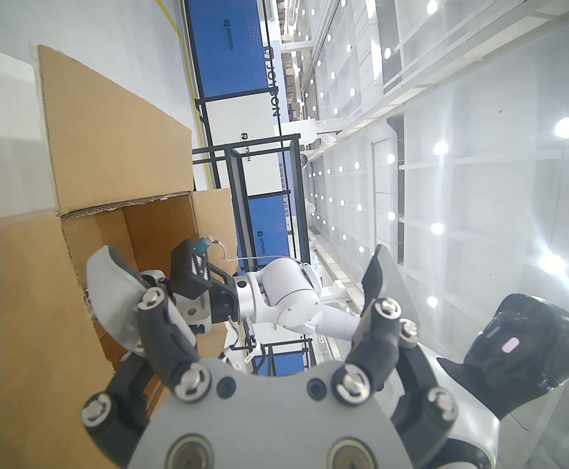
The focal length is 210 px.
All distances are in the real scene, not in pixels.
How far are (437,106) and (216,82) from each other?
4.05 m

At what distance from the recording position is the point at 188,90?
264.4cm

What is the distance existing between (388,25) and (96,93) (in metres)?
6.49

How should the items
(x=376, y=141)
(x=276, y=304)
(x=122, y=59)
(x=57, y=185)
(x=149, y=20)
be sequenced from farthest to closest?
(x=376, y=141), (x=149, y=20), (x=122, y=59), (x=276, y=304), (x=57, y=185)

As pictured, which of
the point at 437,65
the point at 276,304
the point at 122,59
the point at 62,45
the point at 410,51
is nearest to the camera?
the point at 276,304

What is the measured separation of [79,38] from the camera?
1009 mm

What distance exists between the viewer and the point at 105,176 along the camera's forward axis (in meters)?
0.19

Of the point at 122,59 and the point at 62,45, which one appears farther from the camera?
the point at 122,59

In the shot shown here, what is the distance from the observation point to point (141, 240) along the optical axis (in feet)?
1.50

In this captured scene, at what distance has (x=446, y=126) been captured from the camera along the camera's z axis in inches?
145.20

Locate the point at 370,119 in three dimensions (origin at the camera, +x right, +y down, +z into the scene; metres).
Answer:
(2.477, -2.996, 5.227)

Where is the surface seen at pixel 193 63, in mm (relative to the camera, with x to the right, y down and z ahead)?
(-1067, -2372, 2761)

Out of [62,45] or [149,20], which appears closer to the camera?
[62,45]

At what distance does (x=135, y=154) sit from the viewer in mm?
235

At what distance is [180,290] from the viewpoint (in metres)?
0.22

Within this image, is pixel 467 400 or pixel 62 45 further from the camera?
pixel 62 45

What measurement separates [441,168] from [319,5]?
5.68 meters

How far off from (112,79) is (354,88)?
604.1 cm

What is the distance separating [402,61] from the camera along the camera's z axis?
408.9cm

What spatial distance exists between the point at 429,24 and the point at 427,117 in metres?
1.58

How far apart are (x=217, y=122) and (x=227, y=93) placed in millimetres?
405

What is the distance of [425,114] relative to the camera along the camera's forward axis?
13.404ft

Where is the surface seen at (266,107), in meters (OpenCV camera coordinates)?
(-0.071, -1.838, 2.949)
